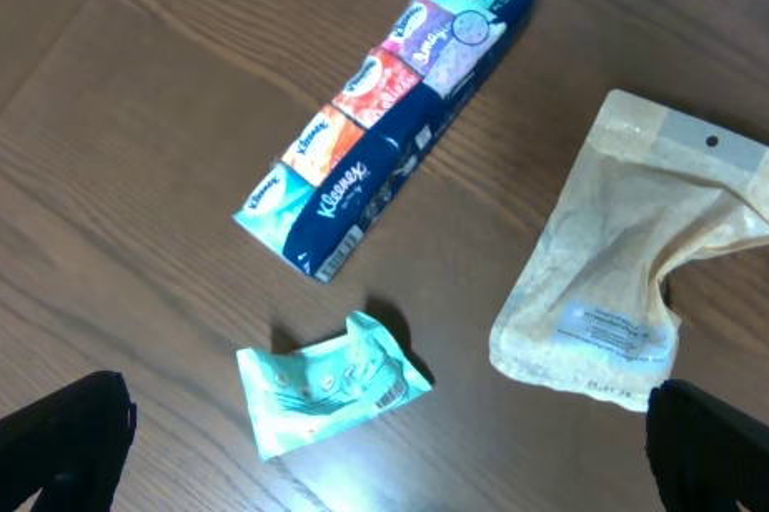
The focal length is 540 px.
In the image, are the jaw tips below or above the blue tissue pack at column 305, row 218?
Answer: below
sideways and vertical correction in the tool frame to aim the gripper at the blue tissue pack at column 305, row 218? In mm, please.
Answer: 56 mm left / 93 mm down
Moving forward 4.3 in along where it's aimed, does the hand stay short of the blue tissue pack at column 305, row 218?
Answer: yes
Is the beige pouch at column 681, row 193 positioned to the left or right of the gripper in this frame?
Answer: right
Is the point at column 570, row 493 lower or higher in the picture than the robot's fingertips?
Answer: lower
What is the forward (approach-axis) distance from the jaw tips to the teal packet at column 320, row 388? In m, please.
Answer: about 0.214 m
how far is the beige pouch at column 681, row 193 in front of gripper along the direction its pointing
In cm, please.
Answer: about 26.5 cm
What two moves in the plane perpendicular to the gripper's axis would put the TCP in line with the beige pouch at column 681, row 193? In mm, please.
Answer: 200 mm right / 76 mm down
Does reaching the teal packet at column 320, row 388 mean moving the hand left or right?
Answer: left
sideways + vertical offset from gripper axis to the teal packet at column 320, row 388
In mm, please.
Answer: 47 mm left / 203 mm down
